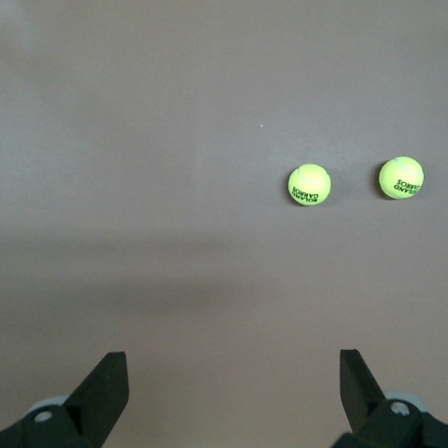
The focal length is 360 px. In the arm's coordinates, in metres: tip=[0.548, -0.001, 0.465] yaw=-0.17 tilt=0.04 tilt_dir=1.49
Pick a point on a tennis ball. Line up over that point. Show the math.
Tennis ball: at (310, 179)
Spot straight below the gripper: (250, 238)
Error right in the image: about 0.096 m
Error up in the image: about 0.098 m
Image right, in the arm's axes = (cos(yaw), sin(yaw)) = (cos(-0.17), sin(-0.17)) = (0.986, -0.169)
Image up, in the arm's axes = (-sin(yaw), cos(yaw)) = (0.169, 0.986)
Move = error right * image right + error up * image up = 0.096 * (0.986, -0.169) + 0.098 * (0.169, 0.986) = (0.111, 0.080) m
Target = tip + move = (0.548, -0.001) + (0.111, 0.080) = (0.659, 0.079) m
Distance to move = sqrt(0.111^2 + 0.080^2) = 0.137 m
Lined up to begin with (within 0.02 m)? 0.137 >= 0.02, so no
